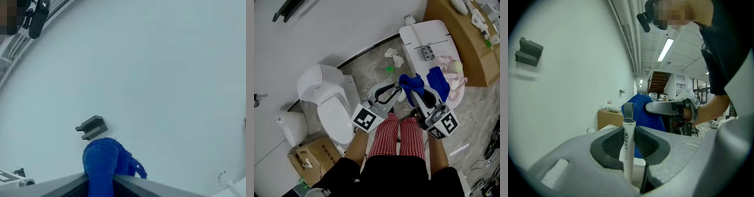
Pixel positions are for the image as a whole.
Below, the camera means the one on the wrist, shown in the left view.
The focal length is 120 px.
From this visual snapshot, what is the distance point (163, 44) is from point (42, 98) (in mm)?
1142

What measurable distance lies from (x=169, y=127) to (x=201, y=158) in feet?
0.83

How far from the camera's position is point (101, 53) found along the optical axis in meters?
0.90

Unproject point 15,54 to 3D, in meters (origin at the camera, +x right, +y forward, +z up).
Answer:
(-1.551, 1.283, 0.738)

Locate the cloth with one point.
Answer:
(99, 178)

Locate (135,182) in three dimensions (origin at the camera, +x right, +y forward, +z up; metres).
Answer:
(0.012, 0.076, -0.064)

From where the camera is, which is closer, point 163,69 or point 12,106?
point 163,69

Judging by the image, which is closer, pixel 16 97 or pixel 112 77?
pixel 112 77

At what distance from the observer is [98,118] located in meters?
0.69

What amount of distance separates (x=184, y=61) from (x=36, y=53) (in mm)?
1603

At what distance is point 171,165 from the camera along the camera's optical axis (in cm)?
57.3

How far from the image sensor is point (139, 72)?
76.4 cm

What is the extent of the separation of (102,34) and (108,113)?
0.68m

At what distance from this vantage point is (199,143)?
0.56 m

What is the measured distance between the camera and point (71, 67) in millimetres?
960

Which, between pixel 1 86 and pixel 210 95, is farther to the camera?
pixel 1 86

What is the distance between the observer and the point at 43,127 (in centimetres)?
89.6

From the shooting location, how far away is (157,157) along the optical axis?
60.3 centimetres
